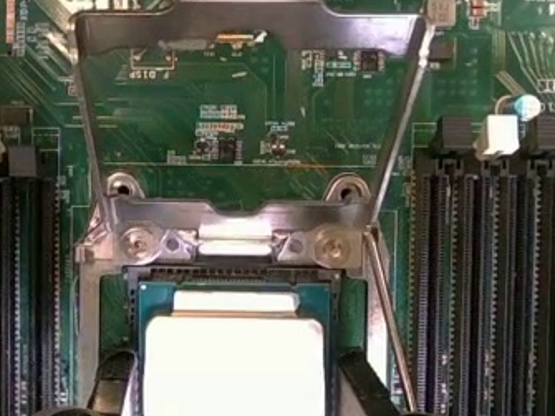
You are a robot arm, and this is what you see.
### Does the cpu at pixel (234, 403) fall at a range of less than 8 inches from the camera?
yes

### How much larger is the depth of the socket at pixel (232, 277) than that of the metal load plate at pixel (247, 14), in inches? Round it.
The socket at pixel (232, 277) is farther from the camera than the metal load plate at pixel (247, 14) by 2 inches.

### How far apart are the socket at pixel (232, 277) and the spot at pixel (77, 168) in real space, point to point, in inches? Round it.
The 3D distance between the socket at pixel (232, 277) and the spot at pixel (77, 168) comes to 2 inches.

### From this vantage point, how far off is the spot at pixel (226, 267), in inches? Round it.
The estimated depth of the spot at pixel (226, 267) from the camera is 6 inches.

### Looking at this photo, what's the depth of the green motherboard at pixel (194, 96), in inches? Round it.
In this image, the depth of the green motherboard at pixel (194, 96) is roughly 6 inches.

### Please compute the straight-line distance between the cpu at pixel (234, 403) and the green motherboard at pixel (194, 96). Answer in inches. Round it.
From the cpu at pixel (234, 403) to the green motherboard at pixel (194, 96) it is 3 inches.

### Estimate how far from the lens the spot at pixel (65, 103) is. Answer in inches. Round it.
The distance from the camera to the spot at pixel (65, 103) comes out to 6 inches.

